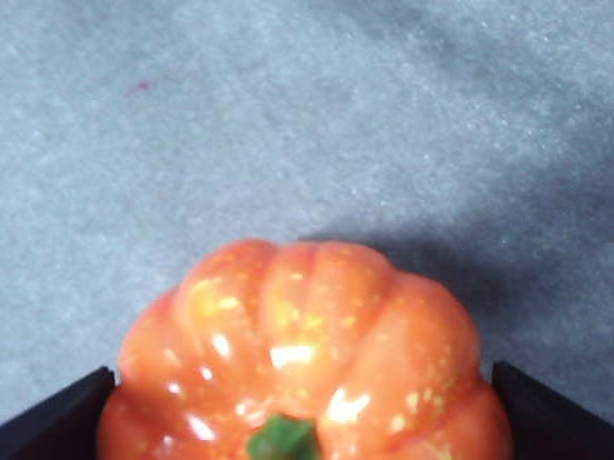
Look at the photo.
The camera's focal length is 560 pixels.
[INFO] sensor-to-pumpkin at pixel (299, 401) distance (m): 0.094
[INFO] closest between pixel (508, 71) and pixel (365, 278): pixel (365, 278)
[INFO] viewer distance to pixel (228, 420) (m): 0.095
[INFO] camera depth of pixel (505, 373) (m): 0.114
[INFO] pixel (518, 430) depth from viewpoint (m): 0.105
